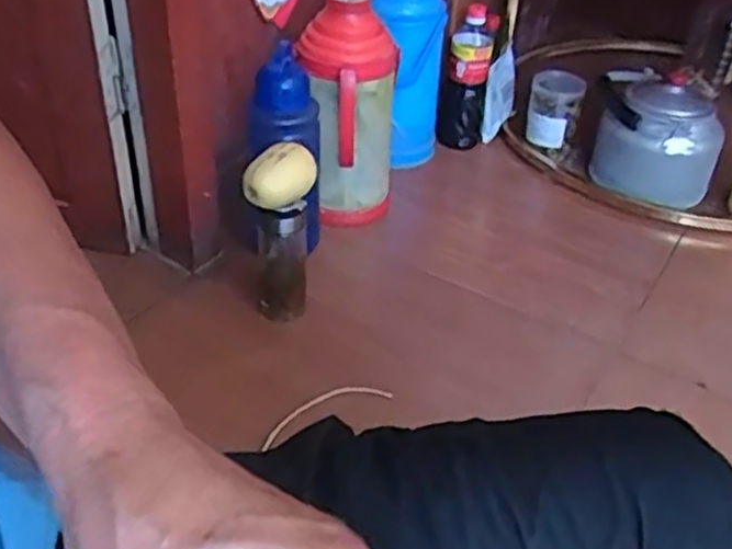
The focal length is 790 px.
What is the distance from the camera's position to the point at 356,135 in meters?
1.18

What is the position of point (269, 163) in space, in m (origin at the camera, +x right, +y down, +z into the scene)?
(-0.117, -0.135, 0.966)

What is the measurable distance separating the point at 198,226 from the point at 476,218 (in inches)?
19.32

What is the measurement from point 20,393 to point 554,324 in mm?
957

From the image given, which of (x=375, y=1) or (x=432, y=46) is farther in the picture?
(x=432, y=46)

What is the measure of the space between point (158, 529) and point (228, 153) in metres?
0.99

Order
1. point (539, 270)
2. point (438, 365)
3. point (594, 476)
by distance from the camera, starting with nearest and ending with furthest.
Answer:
1. point (594, 476)
2. point (438, 365)
3. point (539, 270)

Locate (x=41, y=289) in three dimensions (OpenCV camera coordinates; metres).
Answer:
(-0.123, 0.006, 0.302)

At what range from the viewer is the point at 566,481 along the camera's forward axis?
338 mm

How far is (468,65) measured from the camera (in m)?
1.38

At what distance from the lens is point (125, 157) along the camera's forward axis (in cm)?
110.5

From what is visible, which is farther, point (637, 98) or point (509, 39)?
point (509, 39)

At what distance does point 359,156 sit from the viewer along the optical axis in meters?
1.19

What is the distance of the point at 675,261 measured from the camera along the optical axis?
51.40 inches

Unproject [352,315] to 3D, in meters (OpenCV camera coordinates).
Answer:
(-0.020, 0.060, 1.183)

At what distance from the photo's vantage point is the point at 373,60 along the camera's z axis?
1154 mm

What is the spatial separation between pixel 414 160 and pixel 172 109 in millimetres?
517

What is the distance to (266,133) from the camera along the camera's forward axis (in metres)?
1.08

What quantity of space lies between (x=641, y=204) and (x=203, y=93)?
2.516ft

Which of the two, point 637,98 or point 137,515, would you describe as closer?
point 137,515

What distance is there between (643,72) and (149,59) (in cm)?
90.9

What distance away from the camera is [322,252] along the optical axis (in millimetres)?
1273

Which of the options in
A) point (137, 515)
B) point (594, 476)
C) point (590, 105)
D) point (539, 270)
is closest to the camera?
point (137, 515)
